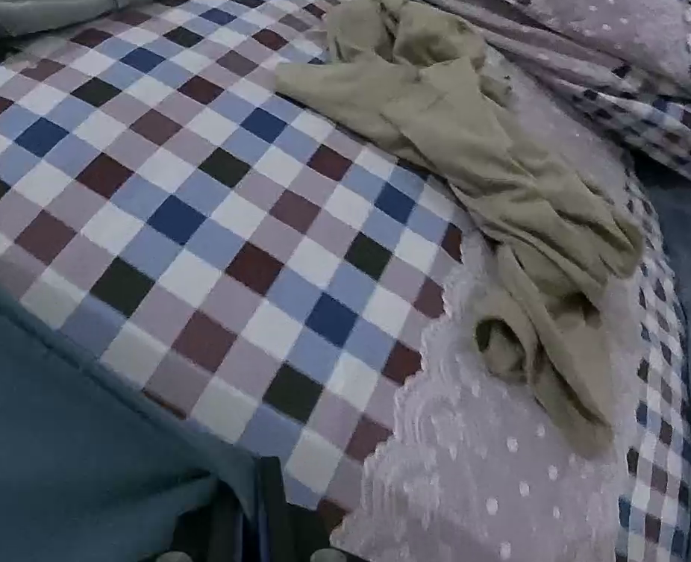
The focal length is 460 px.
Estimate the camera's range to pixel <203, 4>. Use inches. 13.4
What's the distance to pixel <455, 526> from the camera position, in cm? 22.4
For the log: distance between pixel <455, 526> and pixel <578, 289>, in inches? 6.7
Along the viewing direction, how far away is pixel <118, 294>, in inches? 8.0
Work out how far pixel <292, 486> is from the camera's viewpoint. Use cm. 19.8
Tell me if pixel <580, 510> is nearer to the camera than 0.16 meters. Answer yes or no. no
